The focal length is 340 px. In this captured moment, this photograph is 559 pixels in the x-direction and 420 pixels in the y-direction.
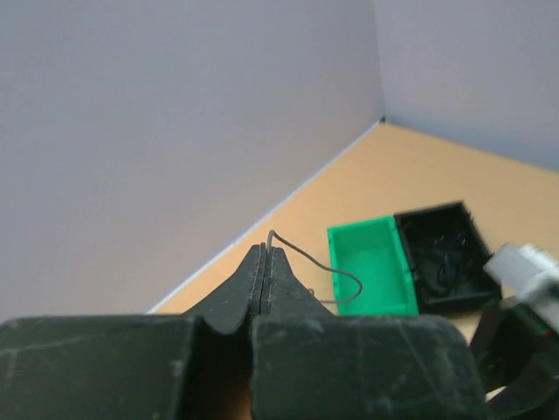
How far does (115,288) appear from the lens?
2.141 feet

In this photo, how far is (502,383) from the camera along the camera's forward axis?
11.58 inches

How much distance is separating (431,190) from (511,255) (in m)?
0.515

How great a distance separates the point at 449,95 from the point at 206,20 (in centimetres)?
54.8

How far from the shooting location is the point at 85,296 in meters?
0.618

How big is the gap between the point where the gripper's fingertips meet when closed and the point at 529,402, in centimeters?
23.5

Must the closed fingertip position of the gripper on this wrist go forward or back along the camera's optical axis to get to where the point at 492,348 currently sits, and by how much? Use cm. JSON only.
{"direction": "forward", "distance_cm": 12.5}

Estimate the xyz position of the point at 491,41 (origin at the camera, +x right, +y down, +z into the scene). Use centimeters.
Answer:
(38.9, -32.2, 62.9)

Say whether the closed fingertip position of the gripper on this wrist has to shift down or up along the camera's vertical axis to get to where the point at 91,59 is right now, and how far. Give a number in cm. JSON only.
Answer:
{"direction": "up", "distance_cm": 23.2}

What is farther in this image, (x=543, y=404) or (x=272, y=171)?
(x=272, y=171)

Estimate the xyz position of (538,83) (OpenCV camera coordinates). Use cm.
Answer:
(46.7, -23.9, 61.6)

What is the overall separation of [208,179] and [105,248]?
0.225 meters

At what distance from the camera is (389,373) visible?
0.031m

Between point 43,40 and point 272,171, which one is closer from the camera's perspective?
point 43,40

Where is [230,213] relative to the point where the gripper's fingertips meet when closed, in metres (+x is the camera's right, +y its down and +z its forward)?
(-0.109, -0.020, 0.607)

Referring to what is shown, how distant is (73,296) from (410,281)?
1.889ft

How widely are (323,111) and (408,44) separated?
0.236m

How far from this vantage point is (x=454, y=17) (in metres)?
0.650

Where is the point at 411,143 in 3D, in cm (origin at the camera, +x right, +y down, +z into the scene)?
(32.3, -17.8, 84.8)

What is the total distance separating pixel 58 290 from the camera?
0.580 m

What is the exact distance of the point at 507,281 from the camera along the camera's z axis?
24.0cm

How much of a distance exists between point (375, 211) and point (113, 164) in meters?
0.512

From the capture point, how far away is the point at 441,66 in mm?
735

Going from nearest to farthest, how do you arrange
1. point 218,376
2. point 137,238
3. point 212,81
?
point 218,376 < point 212,81 < point 137,238

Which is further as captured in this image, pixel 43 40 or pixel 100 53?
pixel 100 53

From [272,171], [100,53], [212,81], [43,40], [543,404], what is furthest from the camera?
[272,171]

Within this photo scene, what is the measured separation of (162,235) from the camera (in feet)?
2.195
